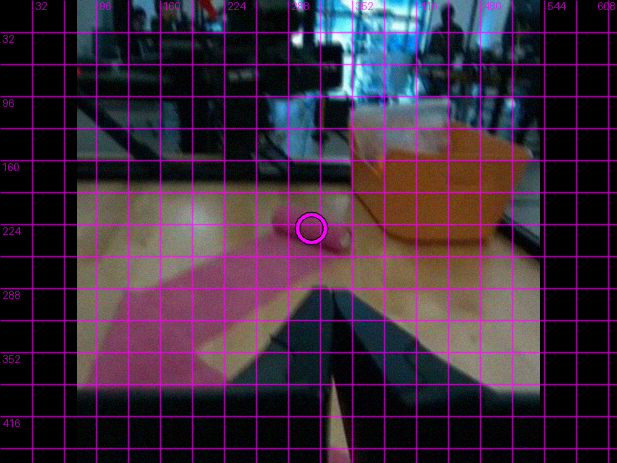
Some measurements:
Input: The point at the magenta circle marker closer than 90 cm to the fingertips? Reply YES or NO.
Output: YES
